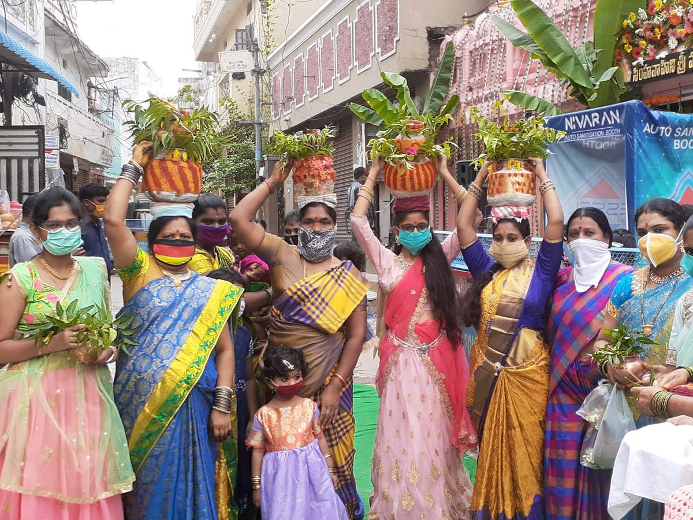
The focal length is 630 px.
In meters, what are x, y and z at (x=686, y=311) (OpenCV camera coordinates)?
(1.45, 0.22, 2.68)

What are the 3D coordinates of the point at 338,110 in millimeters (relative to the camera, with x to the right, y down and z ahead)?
(-225, -4018, 16797)

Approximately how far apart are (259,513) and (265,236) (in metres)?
1.65

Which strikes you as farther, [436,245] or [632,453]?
[436,245]

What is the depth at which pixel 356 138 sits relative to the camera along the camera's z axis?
15859mm

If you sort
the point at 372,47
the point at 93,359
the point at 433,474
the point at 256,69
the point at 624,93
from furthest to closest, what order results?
the point at 256,69 > the point at 372,47 > the point at 624,93 > the point at 433,474 > the point at 93,359

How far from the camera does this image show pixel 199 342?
316 cm

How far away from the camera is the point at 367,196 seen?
3.80m

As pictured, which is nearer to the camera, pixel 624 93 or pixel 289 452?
pixel 289 452

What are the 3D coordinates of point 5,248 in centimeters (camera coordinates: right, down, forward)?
(-379, -13, 697)

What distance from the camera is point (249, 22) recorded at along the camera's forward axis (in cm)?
2627

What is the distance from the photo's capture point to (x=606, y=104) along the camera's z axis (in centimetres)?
830

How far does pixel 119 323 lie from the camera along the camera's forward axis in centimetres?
295

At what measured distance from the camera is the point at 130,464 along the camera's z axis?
2.93 meters

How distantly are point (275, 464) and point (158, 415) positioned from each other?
65 cm

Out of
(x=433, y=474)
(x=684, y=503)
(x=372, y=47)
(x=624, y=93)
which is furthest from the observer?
(x=372, y=47)

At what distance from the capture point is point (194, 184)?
3.31 m

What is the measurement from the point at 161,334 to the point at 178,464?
2.08 feet

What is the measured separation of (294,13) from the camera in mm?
20812

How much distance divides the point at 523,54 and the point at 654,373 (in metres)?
8.87

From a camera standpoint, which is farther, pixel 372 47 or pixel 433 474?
pixel 372 47

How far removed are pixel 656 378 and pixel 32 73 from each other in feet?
40.5

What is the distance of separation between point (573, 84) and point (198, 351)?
22.7 feet
